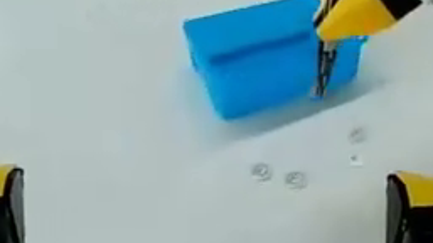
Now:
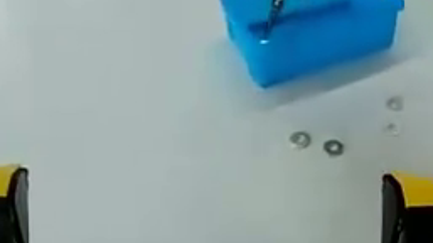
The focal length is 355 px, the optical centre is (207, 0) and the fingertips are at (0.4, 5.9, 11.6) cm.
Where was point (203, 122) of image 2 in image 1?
[167, 154]
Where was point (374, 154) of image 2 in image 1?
[337, 186]
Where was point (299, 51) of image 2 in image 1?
[261, 83]
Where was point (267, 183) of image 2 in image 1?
[229, 214]
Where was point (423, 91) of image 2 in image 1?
[389, 122]
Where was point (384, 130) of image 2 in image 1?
[348, 162]
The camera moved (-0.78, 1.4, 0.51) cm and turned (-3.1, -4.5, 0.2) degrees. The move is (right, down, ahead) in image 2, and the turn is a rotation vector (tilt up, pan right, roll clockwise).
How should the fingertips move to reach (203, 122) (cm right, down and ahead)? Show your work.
Same point in image 1: (167, 154)
Lens distortion: too large to triangulate
Estimated depth ≈ 29.9 cm
Right of the camera ≈ -0.4 cm
Down from the camera ≈ 10.7 cm
Offset = (right, down, depth) - fingertips = (-0.4, 10.7, 29.9) - (0.4, 5.9, 11.6) = (-0.8, 4.8, 18.3) cm
If I closed now, would that point be between the fingertips? no
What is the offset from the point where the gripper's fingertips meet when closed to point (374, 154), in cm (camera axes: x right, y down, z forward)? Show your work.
Same point in image 1: (337, 186)
Lens distortion: too large to triangulate
Estimated depth ≈ 23.4 cm
Right of the camera ≈ 12.9 cm
Down from the camera ≈ 11.8 cm
Offset = (right, down, depth) - fingertips = (12.9, 11.8, 23.4) - (0.4, 5.9, 11.6) = (12.5, 5.9, 11.8) cm
If I closed now, would that point be between the fingertips? no
